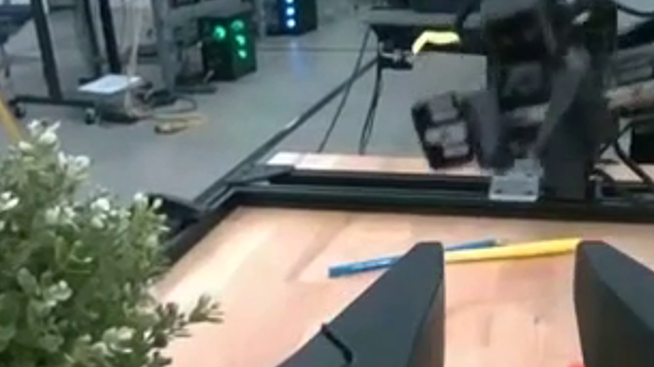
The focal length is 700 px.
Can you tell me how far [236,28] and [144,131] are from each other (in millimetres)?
1464

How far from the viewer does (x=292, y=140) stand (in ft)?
11.986

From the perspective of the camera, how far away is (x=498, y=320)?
534 mm

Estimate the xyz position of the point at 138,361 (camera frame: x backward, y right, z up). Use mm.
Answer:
(-321, -79, -76)

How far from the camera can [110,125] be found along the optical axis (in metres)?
4.224

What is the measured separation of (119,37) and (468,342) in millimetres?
4711

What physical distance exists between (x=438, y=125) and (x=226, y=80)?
4.758 meters

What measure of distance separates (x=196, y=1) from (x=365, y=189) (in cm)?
472.7

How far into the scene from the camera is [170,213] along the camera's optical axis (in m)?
0.730

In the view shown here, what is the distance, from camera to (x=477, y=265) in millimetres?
624

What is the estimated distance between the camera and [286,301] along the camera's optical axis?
59.8 centimetres

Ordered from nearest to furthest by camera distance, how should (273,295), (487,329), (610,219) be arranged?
(487,329), (273,295), (610,219)

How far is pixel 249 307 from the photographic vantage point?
593 millimetres

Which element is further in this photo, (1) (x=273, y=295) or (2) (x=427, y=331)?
(1) (x=273, y=295)

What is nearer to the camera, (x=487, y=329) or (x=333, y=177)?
(x=487, y=329)

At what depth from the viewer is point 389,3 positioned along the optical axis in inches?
48.39

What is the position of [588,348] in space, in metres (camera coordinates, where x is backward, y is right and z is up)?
(-0.094, 0.037, -0.023)

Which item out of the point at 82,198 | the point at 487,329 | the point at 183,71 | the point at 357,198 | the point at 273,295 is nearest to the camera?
the point at 82,198

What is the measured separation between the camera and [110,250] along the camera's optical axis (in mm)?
322

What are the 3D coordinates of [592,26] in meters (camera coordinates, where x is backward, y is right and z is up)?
(-0.522, 0.211, 0.125)

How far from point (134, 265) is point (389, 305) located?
0.885 ft

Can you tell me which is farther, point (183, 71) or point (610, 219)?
point (183, 71)

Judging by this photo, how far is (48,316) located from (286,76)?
4928 mm
